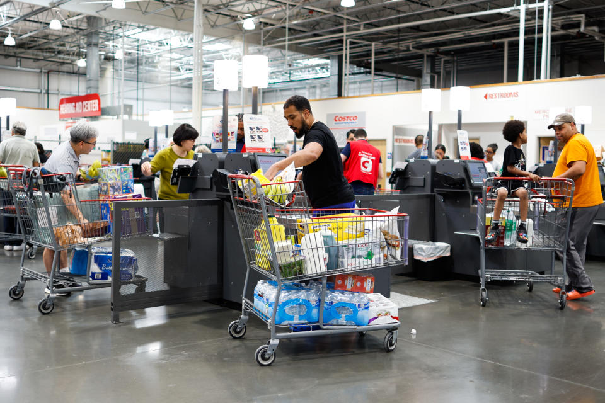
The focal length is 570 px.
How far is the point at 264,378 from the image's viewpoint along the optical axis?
3055 millimetres

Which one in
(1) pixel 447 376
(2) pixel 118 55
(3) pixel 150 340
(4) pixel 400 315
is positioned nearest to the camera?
(1) pixel 447 376

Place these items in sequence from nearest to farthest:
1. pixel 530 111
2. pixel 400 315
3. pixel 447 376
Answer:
pixel 447 376 < pixel 400 315 < pixel 530 111

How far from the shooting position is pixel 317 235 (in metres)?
3.25

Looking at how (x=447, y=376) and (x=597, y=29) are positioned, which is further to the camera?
(x=597, y=29)

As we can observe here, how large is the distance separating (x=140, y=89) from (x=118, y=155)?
26.7 ft

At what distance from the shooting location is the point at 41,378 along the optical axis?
299 centimetres

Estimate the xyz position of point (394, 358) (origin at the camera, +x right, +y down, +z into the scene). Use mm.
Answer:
(560, 959, 3455)

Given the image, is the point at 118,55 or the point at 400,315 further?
the point at 118,55

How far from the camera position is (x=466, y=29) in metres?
17.0

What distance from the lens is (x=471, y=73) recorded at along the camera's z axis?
2253 cm

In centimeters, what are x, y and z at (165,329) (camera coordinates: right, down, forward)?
(-96, 90, 398)

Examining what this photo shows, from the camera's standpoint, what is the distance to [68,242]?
4422 millimetres

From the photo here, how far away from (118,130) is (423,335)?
48.7 feet

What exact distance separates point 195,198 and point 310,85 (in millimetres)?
19808

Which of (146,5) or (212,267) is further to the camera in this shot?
(146,5)

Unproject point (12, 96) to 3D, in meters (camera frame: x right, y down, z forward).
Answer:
(-12.46, -4.51, 24.36)

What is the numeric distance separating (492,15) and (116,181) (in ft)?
46.4

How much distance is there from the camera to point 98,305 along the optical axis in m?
4.65

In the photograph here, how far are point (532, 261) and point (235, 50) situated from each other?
529 inches

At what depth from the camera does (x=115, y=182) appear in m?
4.65

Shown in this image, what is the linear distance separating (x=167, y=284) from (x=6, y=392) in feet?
5.32

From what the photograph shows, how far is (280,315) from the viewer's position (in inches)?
134
